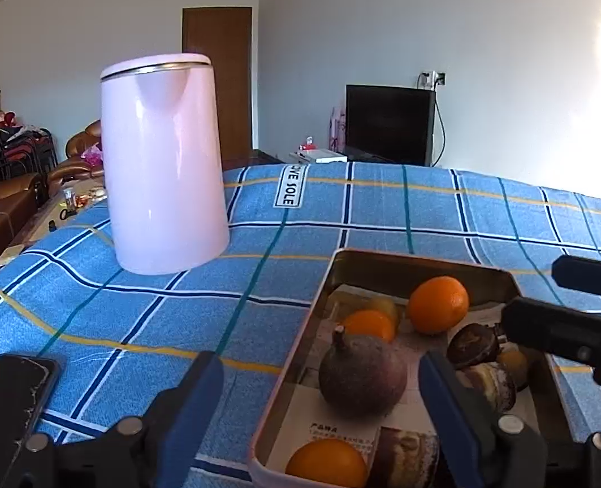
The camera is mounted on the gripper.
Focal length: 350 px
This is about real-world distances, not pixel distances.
How distant is the point at (198, 11) from the point at (445, 64)?
Between the point at (445, 64) and the point at (198, 11), the distance is 336.7 cm.

How distant is the point at (596, 308) from the point at (537, 330)?
Between the point at (537, 330) and the point at (596, 308), the distance is 27.7 cm.

How distant is the point at (565, 366) from the point at (133, 313)?
Between the point at (133, 313) and the point at (565, 366), the distance is 35.8 cm.

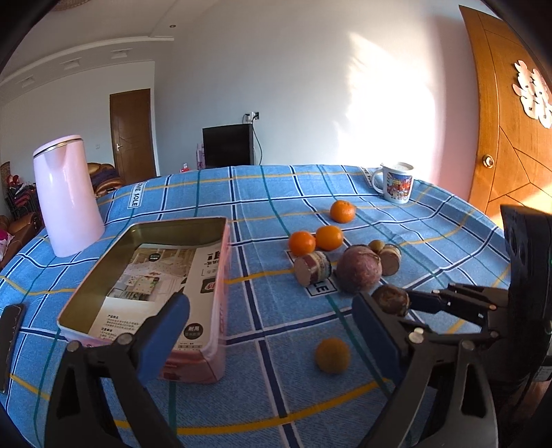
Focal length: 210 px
How distant is the point at (337, 112) from the point at (405, 100)?
Between the point at (405, 100) and the point at (337, 112), the distance is 46.7 cm.

How distant is the point at (380, 156) from the point at (255, 292)?
Between the point at (255, 292) and the point at (380, 156), the distance is 123.5 cm.

How distant is the point at (130, 150) from the point at (283, 235)?
Between the point at (283, 235) and the point at (130, 150), the distance is 439.9 cm.

